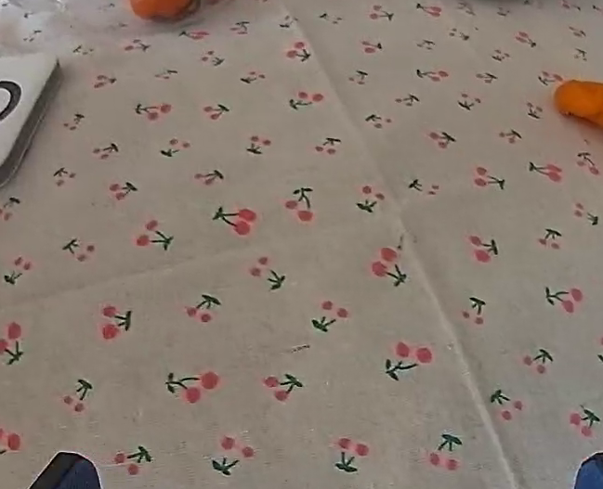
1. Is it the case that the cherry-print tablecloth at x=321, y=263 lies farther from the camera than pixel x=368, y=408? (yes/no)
yes
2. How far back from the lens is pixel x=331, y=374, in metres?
around 0.20 metres
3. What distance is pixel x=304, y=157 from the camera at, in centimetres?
around 26 centimetres
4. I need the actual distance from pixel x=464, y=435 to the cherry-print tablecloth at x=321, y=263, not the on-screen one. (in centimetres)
around 9 centimetres
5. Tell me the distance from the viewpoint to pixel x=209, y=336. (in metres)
around 0.21 metres
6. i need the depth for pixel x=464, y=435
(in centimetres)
around 18 centimetres
